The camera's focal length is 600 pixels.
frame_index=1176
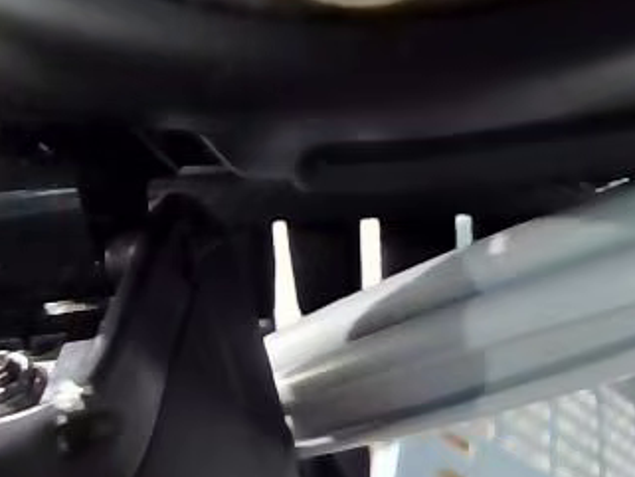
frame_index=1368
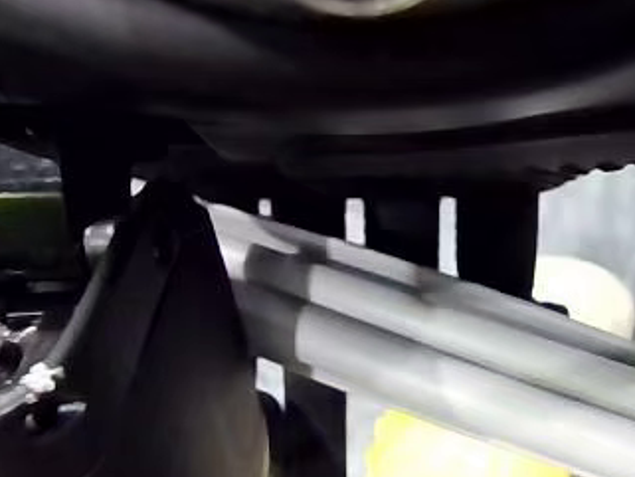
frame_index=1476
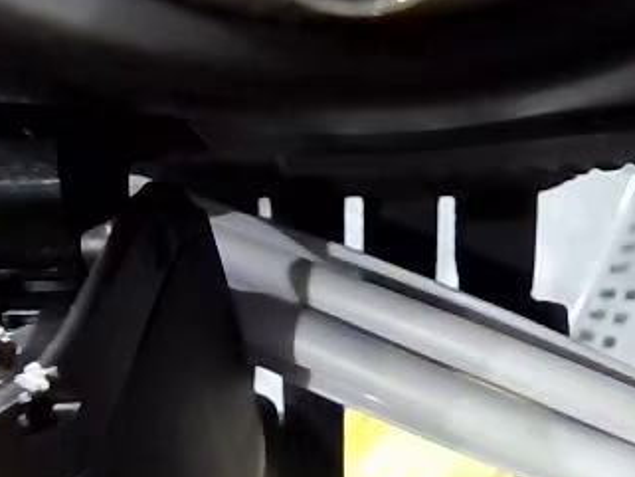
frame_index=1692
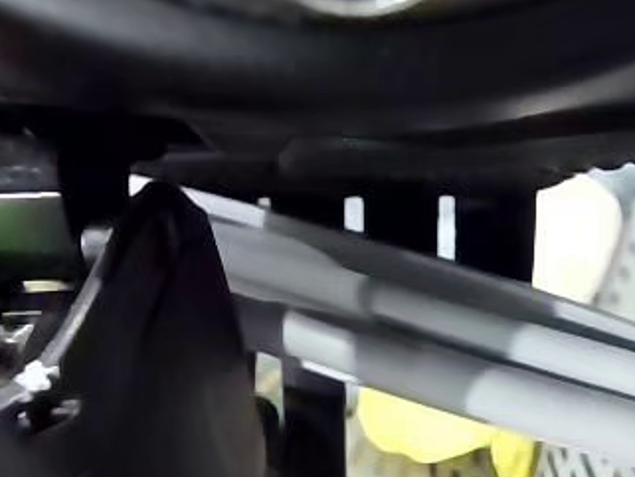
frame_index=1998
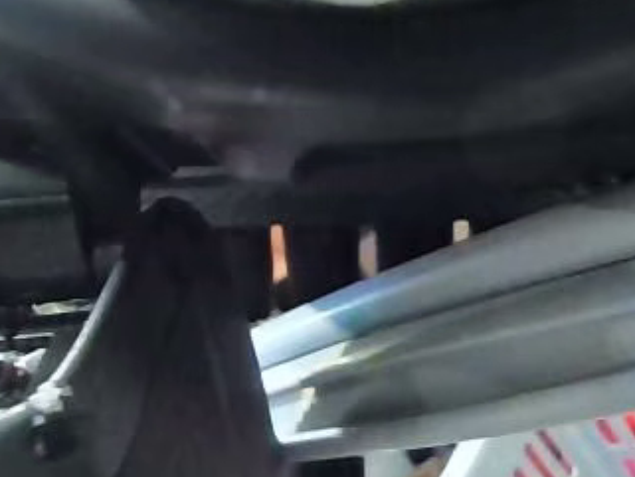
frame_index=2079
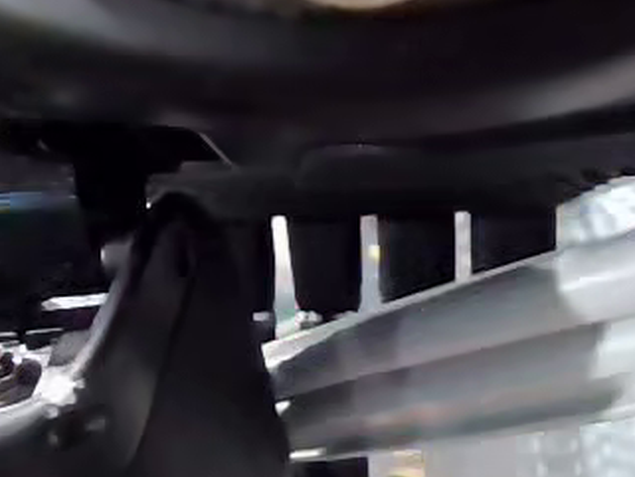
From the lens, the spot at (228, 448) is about 7.2 cm away.
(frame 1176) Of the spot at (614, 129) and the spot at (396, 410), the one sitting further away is the spot at (396, 410).
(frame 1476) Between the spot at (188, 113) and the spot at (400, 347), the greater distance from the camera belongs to the spot at (400, 347).
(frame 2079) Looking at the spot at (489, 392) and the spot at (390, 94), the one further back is the spot at (489, 392).
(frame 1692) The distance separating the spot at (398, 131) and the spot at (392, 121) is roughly 0.2 cm.
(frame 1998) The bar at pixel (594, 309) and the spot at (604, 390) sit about 1.2 cm from each other.
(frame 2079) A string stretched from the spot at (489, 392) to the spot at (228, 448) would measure 3.8 cm.
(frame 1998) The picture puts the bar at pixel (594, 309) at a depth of 7.2 cm.
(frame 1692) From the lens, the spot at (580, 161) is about 6.5 cm away.
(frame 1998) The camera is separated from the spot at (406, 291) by 8.1 cm.
